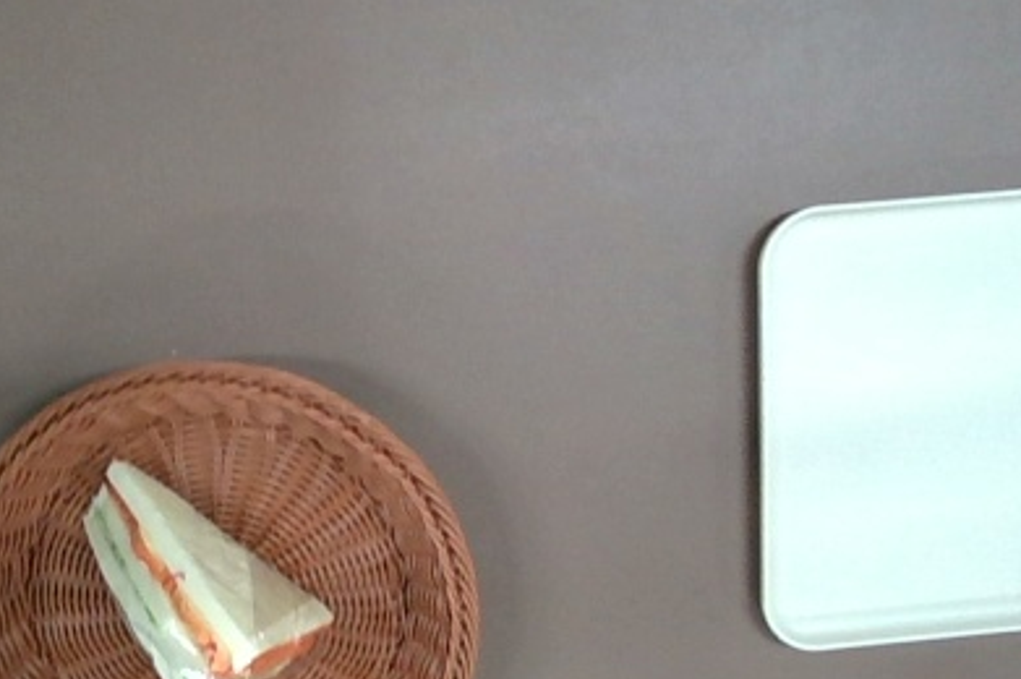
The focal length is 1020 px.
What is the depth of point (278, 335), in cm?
57.7
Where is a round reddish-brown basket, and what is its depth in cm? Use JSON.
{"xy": [283, 460], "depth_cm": 57.7}
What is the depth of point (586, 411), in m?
0.59
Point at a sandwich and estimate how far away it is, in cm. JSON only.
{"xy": [218, 617], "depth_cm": 48.6}
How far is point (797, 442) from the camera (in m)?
0.59
